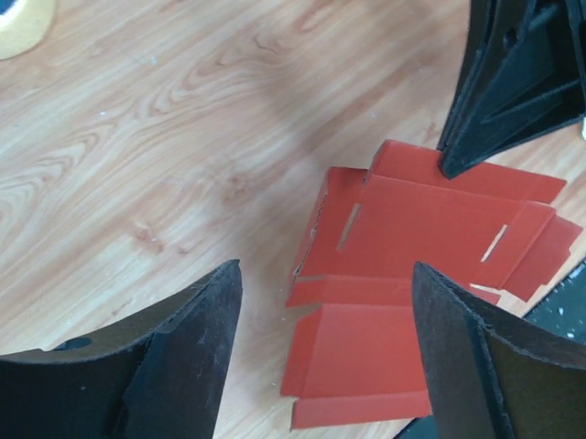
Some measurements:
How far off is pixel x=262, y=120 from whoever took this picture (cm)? 37.1 centimeters
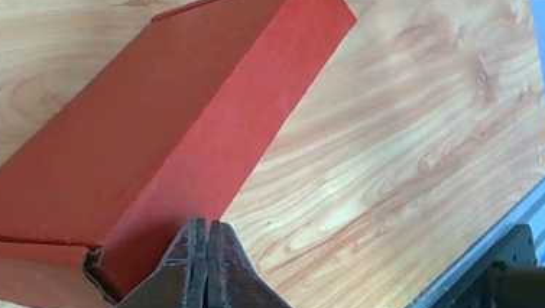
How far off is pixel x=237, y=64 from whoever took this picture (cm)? 16.8 centimeters
